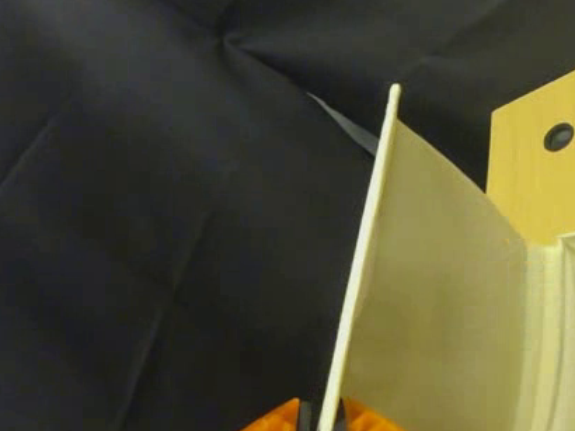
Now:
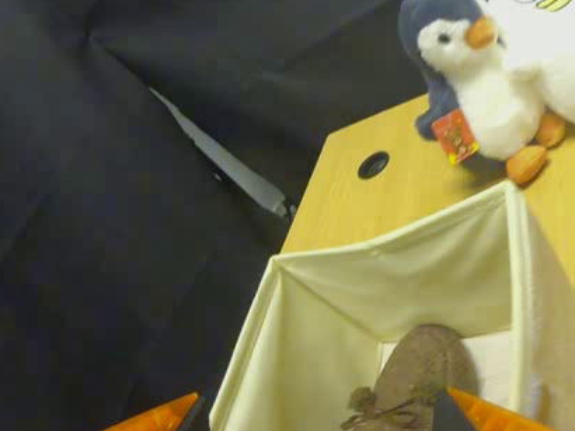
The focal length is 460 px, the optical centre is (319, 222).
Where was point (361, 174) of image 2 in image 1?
[548, 147]
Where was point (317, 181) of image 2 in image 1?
[499, 157]
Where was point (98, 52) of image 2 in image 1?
[237, 57]
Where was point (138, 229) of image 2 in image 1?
[317, 231]
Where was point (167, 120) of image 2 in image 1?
[322, 116]
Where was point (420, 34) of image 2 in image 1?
out of view
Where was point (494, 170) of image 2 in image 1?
out of view
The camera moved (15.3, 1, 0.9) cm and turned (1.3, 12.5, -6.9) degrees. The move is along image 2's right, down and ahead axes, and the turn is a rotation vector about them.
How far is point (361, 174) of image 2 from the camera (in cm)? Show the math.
In image 1: (548, 147)
Lens distortion: too large to triangulate
Depth by eye ≈ 68.1 cm
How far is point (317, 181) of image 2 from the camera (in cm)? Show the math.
In image 1: (499, 157)
Lens distortion: too large to triangulate
Depth by eye ≈ 76.7 cm
